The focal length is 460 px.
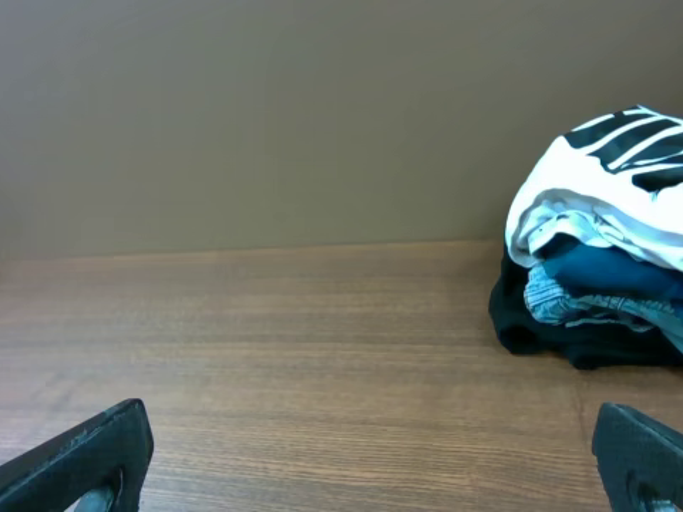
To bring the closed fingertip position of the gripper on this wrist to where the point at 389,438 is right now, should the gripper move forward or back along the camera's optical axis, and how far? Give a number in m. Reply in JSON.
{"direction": "forward", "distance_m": 0.236}

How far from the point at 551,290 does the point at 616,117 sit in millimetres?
182

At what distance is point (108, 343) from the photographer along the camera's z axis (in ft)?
1.703

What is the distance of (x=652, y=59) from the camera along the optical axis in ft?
1.479

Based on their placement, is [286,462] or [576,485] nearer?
[576,485]

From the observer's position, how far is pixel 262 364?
1.436ft

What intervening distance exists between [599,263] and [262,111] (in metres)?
0.431

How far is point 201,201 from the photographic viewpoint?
676 millimetres

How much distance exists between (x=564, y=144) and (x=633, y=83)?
146 millimetres

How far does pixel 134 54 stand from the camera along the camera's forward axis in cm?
58.8

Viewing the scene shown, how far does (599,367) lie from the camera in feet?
1.158

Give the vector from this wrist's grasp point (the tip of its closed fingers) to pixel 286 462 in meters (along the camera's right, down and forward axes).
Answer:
(-0.046, 0.111, 0.233)

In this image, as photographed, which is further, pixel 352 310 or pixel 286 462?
pixel 352 310

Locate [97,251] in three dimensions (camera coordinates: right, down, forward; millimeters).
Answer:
(-385, -8, 768)

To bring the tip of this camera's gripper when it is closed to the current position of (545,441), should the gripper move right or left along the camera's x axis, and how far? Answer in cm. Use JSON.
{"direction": "right", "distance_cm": 13.0}

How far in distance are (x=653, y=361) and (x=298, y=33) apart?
483 millimetres

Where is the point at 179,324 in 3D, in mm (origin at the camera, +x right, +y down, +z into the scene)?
(-178, 77, 532)

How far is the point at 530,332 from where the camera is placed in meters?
0.384

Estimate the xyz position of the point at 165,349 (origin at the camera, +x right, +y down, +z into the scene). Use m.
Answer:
(-0.178, 0.096, 0.490)

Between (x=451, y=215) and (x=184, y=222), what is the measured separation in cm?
38.9

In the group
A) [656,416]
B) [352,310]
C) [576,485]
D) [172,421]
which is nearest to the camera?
[576,485]

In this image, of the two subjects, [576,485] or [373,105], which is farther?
[373,105]

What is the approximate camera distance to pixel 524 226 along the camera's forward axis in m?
0.403

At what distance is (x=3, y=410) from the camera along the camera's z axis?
1.452 ft

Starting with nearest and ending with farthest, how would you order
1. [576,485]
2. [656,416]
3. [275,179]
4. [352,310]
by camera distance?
[576,485], [656,416], [352,310], [275,179]

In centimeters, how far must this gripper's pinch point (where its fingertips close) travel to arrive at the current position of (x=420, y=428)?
26.0

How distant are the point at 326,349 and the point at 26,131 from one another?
557mm
